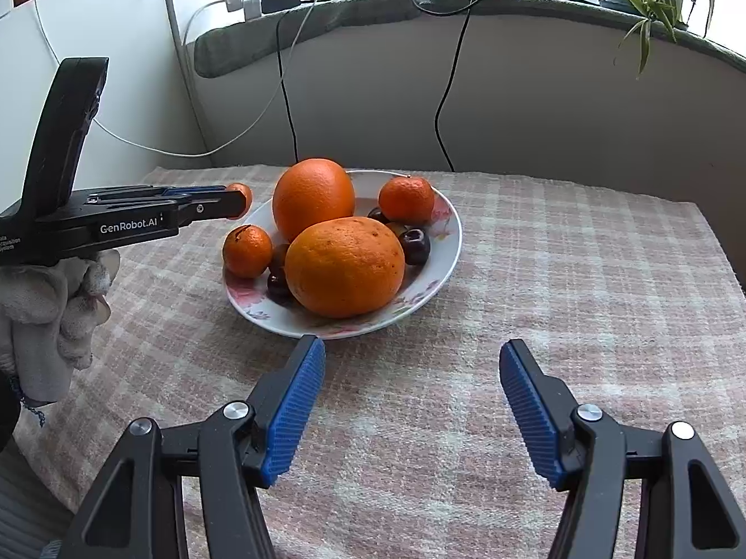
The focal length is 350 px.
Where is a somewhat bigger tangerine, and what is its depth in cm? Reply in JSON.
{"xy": [345, 267], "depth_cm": 18.1}
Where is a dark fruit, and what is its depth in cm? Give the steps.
Pixel: (417, 244)
Edges: (411, 229), (421, 265)
Size in the image = √((421 − 411)² + (265 − 229)²) = 37 px
Real size ≈ 2.6 cm
Depth = focal length × real size / size in the image = 350 × 2.6 / 37 = 24.6 cm
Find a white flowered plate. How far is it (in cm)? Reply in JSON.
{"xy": [289, 320], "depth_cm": 20.1}
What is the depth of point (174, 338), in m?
0.219
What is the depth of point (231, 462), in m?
0.056
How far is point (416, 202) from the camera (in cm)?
24.5
